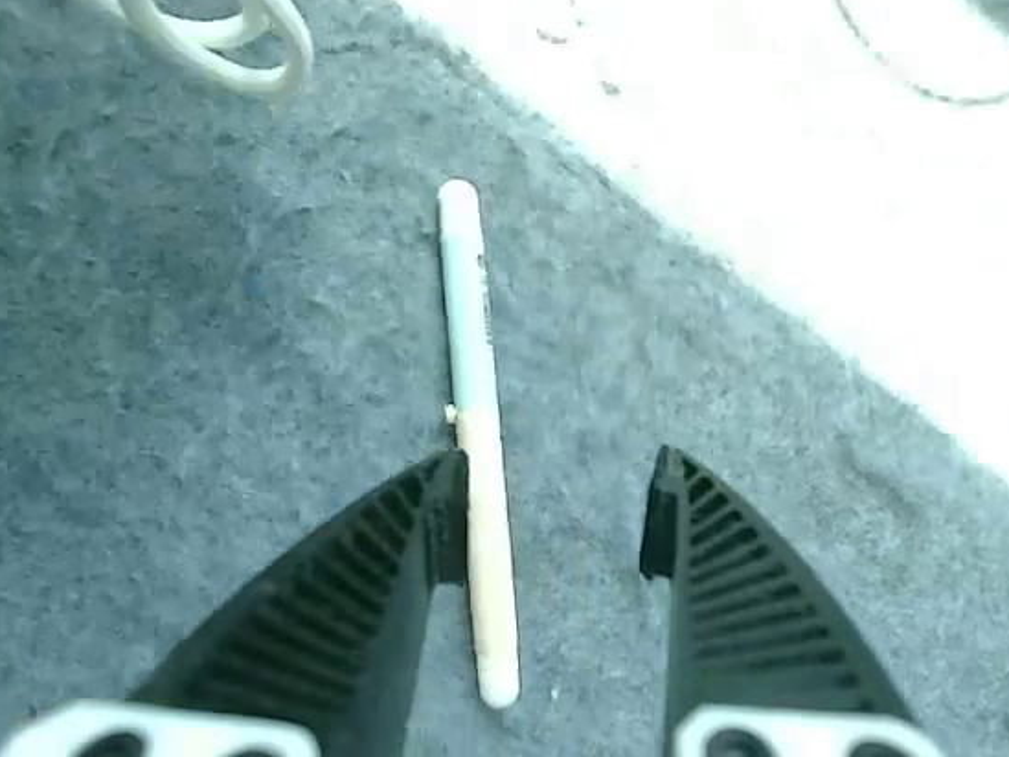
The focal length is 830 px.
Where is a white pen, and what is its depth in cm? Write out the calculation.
Location: (475, 429)
Edges: (451, 180), (500, 707)
Apparent span = √((500 − 451)² + (707 − 180)²) = 529 px
Real span ≈ 14.6 cm
Depth = focal length × real span ÷ apparent span = 830 × 14.6 ÷ 529 = 22.9 cm
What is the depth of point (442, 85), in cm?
23.7
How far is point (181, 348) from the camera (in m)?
0.224
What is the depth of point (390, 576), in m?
0.101
